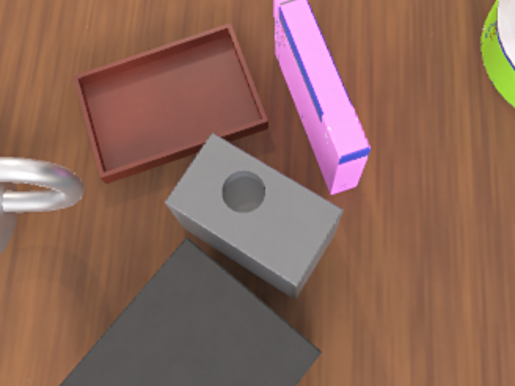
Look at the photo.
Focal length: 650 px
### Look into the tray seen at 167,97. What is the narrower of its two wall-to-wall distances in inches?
2.1

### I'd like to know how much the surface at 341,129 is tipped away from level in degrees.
0

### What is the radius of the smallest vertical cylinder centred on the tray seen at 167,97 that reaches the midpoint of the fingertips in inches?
5.7

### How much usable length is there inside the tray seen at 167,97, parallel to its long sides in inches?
3.2

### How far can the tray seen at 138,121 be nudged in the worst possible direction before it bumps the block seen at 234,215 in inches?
0.5

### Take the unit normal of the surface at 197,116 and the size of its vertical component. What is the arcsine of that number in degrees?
90

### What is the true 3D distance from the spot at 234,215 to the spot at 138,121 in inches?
3.7

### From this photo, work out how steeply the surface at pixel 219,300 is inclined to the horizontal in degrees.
0

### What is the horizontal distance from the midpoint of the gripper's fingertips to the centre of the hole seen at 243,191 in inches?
3.2

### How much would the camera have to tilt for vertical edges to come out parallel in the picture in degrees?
75

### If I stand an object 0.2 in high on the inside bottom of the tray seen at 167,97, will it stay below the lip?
Yes

